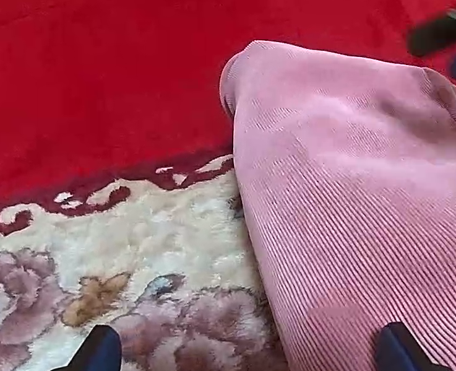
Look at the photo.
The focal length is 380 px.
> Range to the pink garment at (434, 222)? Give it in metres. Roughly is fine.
About 0.14 metres
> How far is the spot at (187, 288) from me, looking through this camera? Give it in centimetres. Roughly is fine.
About 23 centimetres
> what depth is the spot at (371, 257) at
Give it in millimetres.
About 137 millimetres
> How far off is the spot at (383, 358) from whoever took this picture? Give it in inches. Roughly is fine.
About 4 inches
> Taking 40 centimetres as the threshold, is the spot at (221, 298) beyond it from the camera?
No
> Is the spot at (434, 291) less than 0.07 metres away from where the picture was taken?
No
